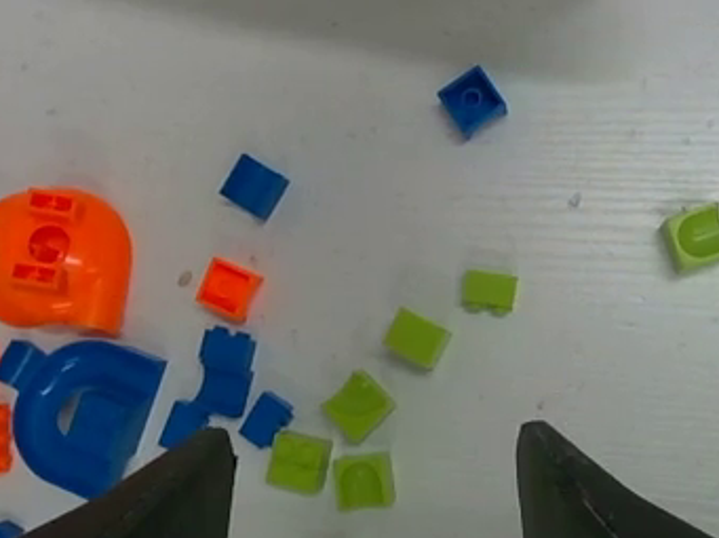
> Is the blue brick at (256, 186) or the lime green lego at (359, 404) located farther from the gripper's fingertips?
blue brick
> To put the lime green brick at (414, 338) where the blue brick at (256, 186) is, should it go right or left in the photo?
left
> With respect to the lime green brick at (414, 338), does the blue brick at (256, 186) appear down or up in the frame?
up
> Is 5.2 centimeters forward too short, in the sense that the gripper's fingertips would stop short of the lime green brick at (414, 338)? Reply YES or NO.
YES
